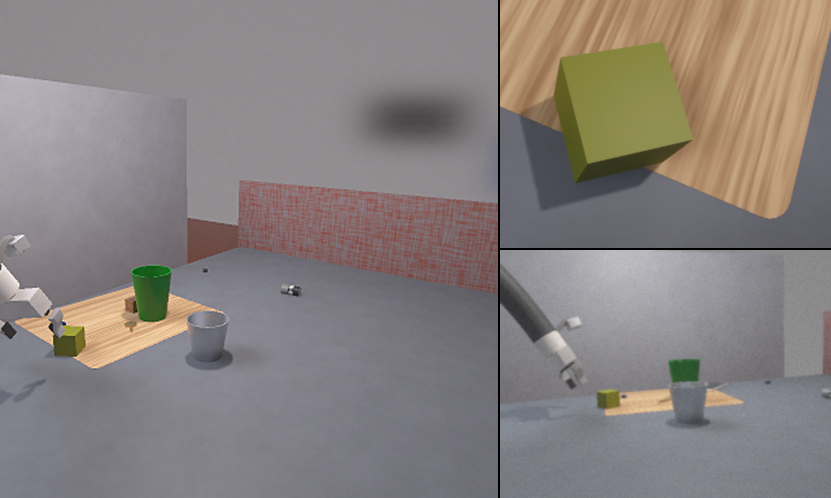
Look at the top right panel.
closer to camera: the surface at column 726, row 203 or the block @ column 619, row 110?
block @ column 619, row 110

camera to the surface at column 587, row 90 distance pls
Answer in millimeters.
174

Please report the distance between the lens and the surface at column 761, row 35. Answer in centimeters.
25.7

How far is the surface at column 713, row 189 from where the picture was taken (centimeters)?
22.3

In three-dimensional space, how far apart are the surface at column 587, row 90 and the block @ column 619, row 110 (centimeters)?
1.4

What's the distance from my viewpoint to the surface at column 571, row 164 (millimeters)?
204

